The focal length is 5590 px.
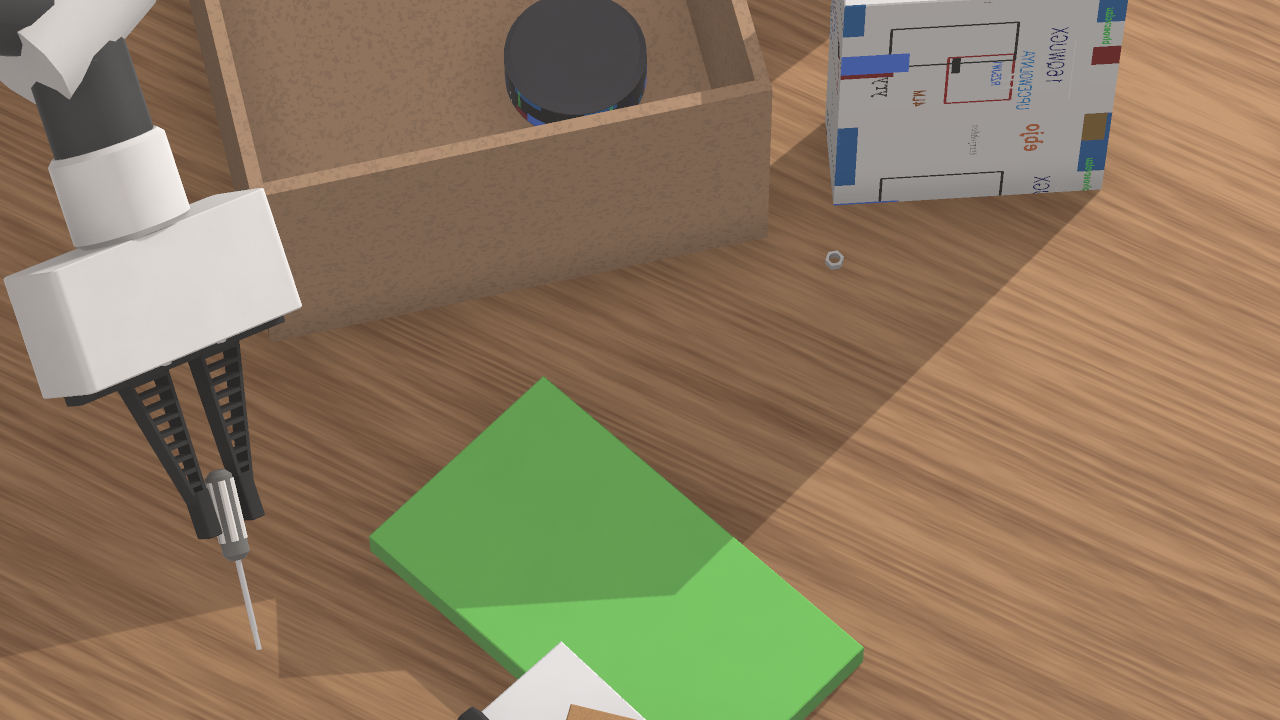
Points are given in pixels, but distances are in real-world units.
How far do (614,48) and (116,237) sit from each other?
0.62 metres

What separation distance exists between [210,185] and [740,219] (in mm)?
318

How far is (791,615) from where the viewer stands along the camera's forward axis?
3166 mm

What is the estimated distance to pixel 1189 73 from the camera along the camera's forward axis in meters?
3.36

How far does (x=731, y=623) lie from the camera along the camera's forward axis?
3164 mm

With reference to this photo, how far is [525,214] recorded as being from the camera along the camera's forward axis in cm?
321.3

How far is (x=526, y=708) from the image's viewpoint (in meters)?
3.04

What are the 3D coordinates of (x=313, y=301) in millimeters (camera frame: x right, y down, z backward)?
(-189, -34, -3243)

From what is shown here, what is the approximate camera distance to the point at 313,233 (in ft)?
10.41

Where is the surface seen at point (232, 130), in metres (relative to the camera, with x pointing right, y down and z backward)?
(-0.232, -0.131, -3.182)

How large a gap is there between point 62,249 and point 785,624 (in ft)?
1.62

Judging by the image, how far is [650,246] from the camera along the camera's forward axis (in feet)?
10.77

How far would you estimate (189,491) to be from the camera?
279.9 centimetres
